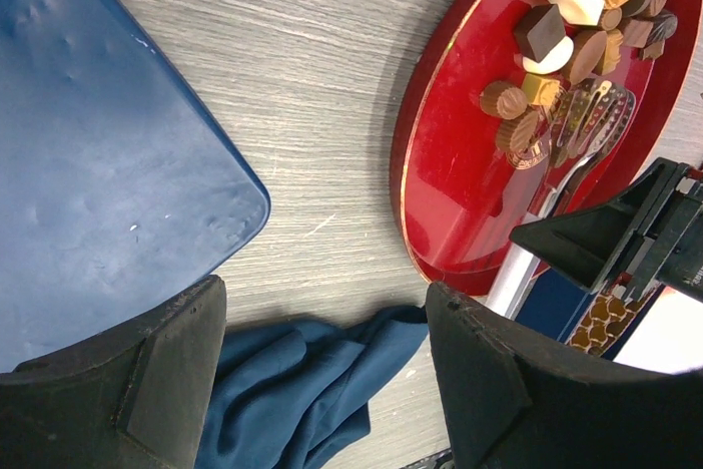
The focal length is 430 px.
- Which way should the end effector shift to line up with the navy cloth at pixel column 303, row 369, left or right? Reply in plain English.
- Left, no doubt.
- Say how far the tool tip is from the red tray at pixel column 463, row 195. Reply in plain English.
- 23.0 cm in a straight line.
- How far away along the pointing direction is the chocolate at pixel column 539, row 30 from the gripper fingertips? Reply in plain English.
- 19.2 cm forward.
- How far left or right of the fingertips is the chocolate at pixel column 539, row 30? Reply in plain English.
- Probably 13.5 cm to the right.
